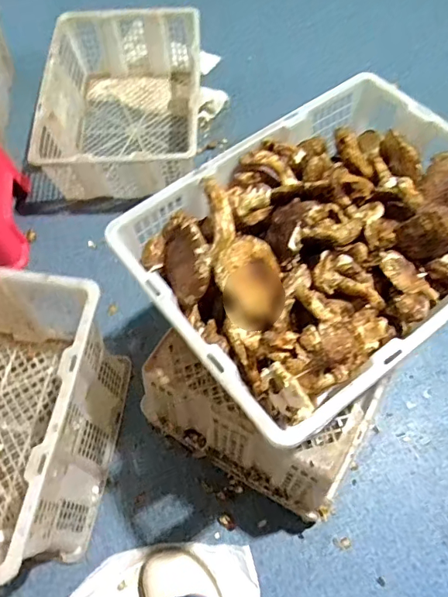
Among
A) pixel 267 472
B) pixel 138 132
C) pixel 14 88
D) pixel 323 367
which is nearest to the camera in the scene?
pixel 323 367

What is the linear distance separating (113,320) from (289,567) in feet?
1.799

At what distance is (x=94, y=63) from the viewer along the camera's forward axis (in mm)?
1288

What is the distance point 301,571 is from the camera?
2.452 feet

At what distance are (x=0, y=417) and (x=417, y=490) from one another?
0.682 meters

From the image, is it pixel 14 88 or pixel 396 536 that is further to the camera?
pixel 14 88

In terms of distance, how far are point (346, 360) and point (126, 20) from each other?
3.672 ft

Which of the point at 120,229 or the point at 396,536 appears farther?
the point at 396,536

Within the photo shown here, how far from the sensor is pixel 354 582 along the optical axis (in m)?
0.735

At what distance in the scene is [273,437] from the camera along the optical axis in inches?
18.35

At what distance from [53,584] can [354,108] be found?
2.938 ft

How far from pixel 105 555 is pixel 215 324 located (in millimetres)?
469

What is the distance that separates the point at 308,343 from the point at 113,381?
452 millimetres

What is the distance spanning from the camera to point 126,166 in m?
1.109

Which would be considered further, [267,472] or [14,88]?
[14,88]

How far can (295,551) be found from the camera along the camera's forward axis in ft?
2.497

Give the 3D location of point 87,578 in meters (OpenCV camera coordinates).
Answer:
(-0.214, 0.438, 0.743)

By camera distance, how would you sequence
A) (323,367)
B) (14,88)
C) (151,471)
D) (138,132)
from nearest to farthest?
(323,367) < (151,471) < (138,132) < (14,88)

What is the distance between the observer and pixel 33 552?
2.050 ft

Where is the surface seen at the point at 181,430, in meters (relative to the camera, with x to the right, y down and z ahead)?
(-0.070, 0.217, 0.783)

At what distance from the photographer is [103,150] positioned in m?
1.197

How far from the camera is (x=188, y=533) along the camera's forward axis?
0.778 m

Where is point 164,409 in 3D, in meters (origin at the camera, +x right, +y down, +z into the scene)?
(-0.098, 0.184, 0.787)
